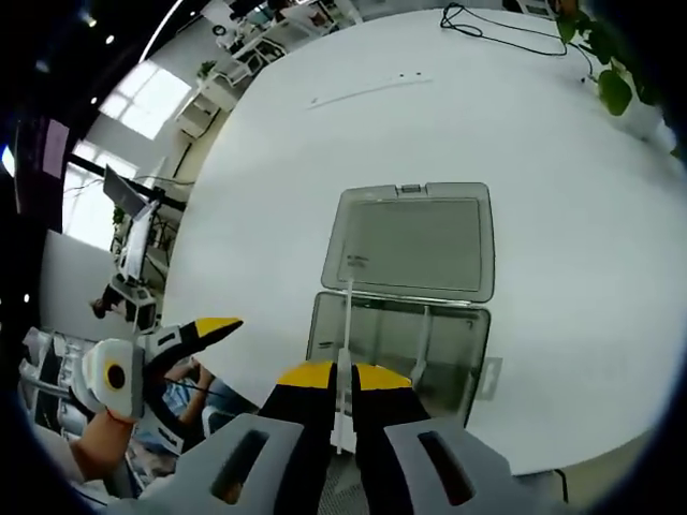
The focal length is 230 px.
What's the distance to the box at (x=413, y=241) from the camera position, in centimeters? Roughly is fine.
21cm
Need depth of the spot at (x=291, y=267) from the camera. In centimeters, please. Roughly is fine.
30cm
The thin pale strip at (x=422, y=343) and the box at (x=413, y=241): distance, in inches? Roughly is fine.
4in
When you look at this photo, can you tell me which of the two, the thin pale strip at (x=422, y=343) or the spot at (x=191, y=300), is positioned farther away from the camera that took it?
the spot at (x=191, y=300)
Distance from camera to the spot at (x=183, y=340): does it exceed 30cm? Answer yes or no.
no
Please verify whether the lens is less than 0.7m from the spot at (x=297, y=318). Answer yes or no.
yes
